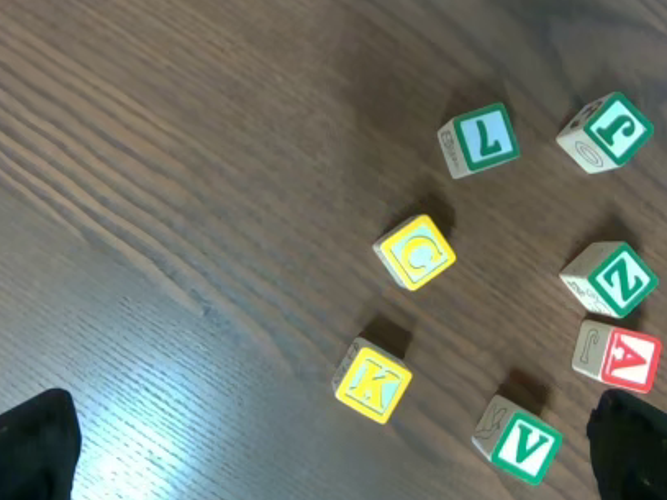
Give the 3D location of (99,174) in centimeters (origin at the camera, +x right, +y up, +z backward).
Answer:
(-13.0, 4.2, -29.4)

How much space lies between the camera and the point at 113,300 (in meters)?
0.294

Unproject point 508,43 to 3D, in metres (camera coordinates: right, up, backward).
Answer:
(0.104, 0.122, -0.311)

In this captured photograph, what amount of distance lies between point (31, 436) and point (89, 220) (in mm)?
235

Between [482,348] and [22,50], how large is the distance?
1.018 feet

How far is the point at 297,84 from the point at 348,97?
0.030 metres

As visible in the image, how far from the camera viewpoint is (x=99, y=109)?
0.964 feet

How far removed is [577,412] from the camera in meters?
0.312

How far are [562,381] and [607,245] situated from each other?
0.271 feet

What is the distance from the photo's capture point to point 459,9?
1.013 feet

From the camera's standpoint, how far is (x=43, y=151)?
291 mm

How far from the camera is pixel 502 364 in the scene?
12.17 inches

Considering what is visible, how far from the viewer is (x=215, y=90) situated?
0.299 m

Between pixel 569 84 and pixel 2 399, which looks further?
pixel 569 84

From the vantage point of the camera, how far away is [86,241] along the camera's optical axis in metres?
0.293

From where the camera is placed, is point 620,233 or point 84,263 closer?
point 84,263

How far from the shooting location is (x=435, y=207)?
30.7cm

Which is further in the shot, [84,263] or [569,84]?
[569,84]

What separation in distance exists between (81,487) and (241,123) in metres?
0.219

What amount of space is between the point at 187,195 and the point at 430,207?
0.138 metres

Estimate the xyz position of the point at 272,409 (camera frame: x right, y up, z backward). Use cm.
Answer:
(-3.4, -8.9, -30.0)
